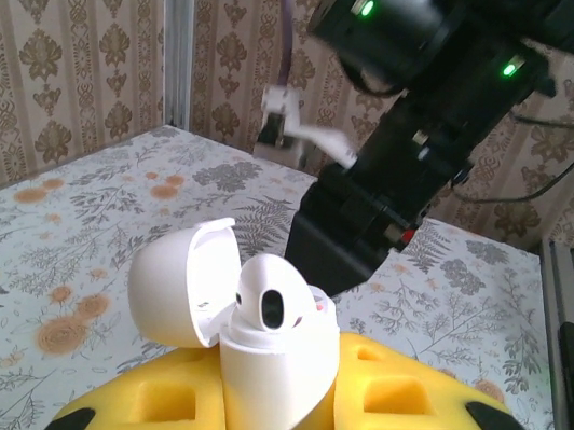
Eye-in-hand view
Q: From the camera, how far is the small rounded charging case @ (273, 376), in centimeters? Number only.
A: 6.5
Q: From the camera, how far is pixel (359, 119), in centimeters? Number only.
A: 73.4
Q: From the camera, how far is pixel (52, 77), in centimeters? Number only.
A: 61.8
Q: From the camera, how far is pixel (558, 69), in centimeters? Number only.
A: 58.1
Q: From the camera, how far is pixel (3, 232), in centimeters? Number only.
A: 49.4
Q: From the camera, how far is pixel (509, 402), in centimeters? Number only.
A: 40.8
